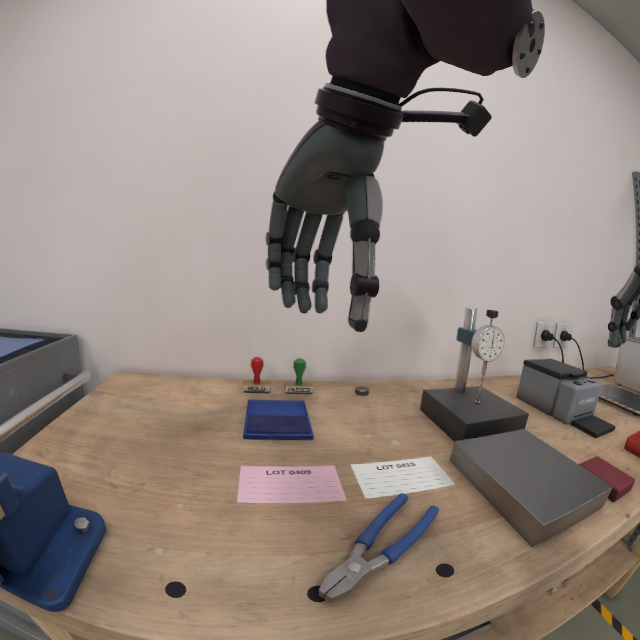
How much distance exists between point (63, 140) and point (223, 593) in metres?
1.01

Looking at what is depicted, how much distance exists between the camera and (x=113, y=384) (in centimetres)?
58.9

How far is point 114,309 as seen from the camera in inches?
25.96

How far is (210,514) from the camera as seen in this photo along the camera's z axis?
0.929ft

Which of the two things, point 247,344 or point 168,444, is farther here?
point 247,344

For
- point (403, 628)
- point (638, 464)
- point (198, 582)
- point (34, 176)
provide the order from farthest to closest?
point (34, 176)
point (638, 464)
point (198, 582)
point (403, 628)

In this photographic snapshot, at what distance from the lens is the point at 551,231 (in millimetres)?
815

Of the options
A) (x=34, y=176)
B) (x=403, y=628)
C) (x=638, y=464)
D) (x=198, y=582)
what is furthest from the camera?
(x=34, y=176)

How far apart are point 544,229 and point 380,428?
82.6 cm

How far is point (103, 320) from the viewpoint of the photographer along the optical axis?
25.90 inches

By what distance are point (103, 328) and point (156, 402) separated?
287 millimetres

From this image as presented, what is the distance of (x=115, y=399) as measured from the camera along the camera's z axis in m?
0.52

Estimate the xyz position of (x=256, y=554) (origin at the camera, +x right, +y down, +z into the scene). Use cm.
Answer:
(-5.9, 21.9, 23.7)

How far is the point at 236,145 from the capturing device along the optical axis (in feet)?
2.12

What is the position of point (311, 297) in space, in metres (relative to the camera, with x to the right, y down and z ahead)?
(-0.020, -0.052, 0.730)

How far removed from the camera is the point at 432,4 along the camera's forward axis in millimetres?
87

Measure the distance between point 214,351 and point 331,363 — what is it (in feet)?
0.92

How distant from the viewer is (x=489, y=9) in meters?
0.08

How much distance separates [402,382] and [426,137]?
64.7 cm

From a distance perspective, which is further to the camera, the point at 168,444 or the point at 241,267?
the point at 241,267

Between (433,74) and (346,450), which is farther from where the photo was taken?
(433,74)

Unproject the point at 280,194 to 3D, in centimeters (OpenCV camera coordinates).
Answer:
(-3.4, -10.7, 25.4)

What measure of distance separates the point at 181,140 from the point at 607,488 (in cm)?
101.4
